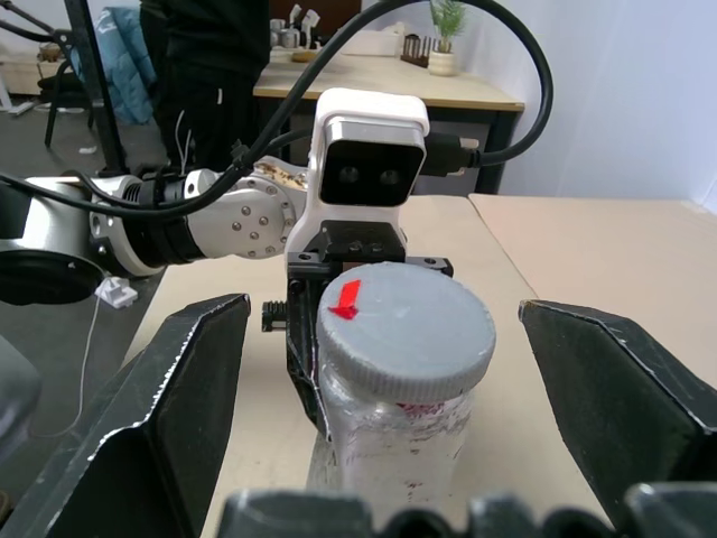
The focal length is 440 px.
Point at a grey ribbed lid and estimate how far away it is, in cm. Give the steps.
Location: (417, 344)
Edges: (317, 333), (494, 333)
Span in pixels = 494 − 317 = 177 px
Real span ≈ 4.2 cm
Depth = focal length × real span ÷ span in pixels = 440 × 4.2 ÷ 177 = 10.4 cm
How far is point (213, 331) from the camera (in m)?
0.08
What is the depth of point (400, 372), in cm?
9.4
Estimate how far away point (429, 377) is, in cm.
9.5
